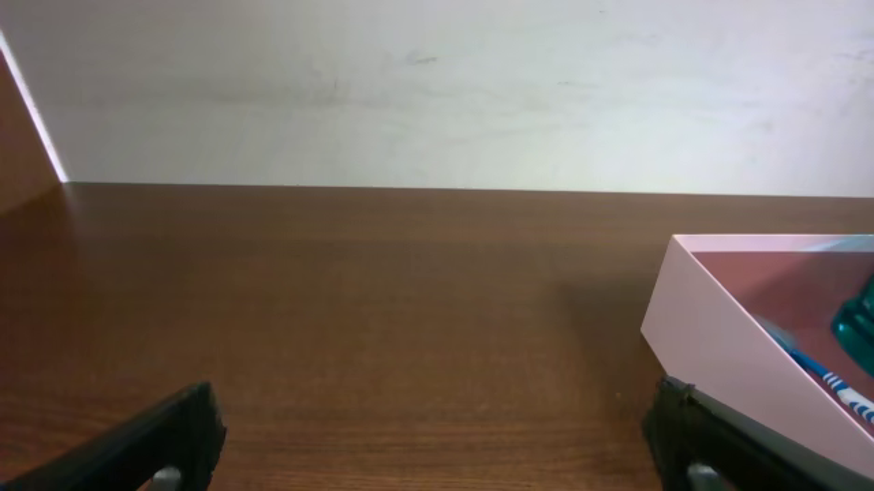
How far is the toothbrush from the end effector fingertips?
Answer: The fingertips are 35 centimetres from the toothbrush.
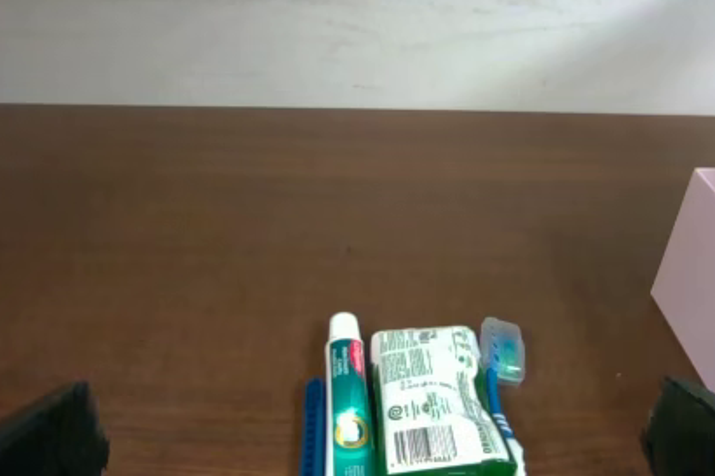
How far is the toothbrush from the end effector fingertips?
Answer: The fingertips are 24 centimetres from the toothbrush.
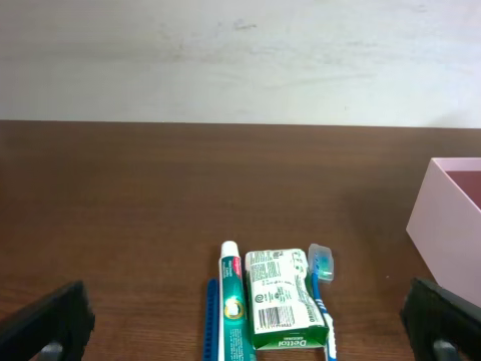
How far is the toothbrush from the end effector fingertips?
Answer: The fingertips are 24 centimetres from the toothbrush.
